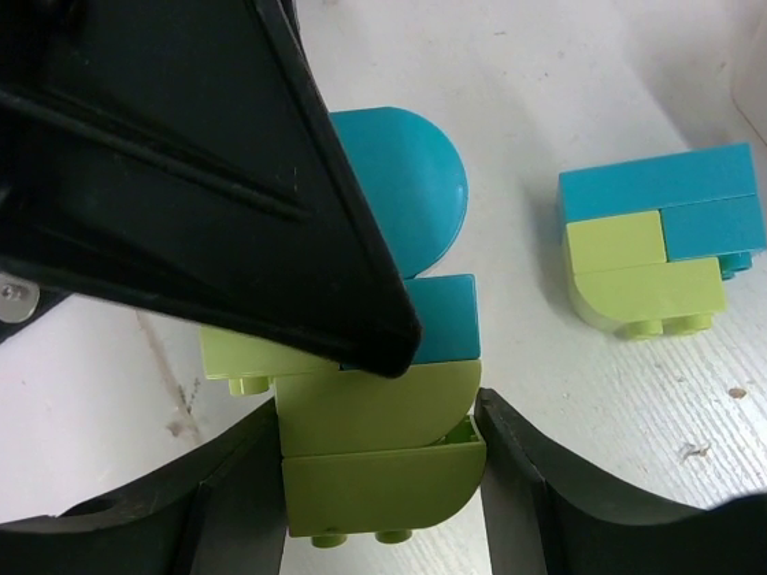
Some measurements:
**Q: distance between the teal block @ 712,174 and the yellow-green lego @ 643,301, in centimeters?**
5.0 cm

**Quick check: width of the teal block @ 712,174, in centimeters?**
1.8 cm

**From this vantage point, how far off is the teal block @ 712,174, in centimeters?**
18.3 cm

**How long do you think the teal block @ 712,174 is, in centimeters?**
6.3 cm

**Is it the yellow-green lego @ 643,301 or the yellow-green block @ 347,411 that's closer to the camera?**
the yellow-green block

**Compute the depth of the teal lego @ 408,167 in camera coordinates. Give it in centimeters.**
11.9 cm

